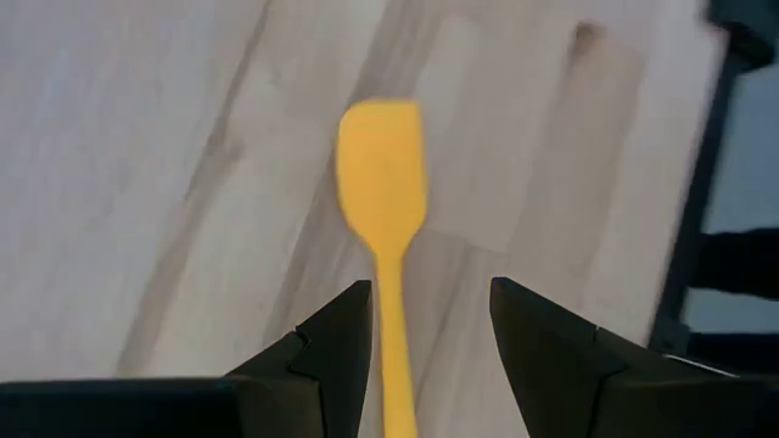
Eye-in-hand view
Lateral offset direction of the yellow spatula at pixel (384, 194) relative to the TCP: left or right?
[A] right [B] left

B

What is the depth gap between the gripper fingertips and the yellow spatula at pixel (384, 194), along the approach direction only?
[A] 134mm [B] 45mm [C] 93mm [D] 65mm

D

